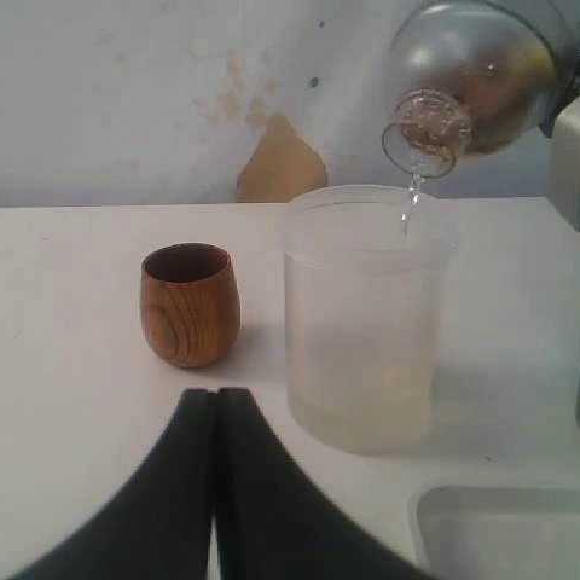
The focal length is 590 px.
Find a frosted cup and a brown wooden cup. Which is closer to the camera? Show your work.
Frosted cup: pixel (365, 322), depth ≈ 31.8 cm
Brown wooden cup: pixel (190, 301), depth ≈ 40.2 cm
Depths: 31.8 < 40.2
Closer to the camera: frosted cup
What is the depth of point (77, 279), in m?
0.570
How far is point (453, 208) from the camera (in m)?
0.664
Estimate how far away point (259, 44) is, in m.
0.636
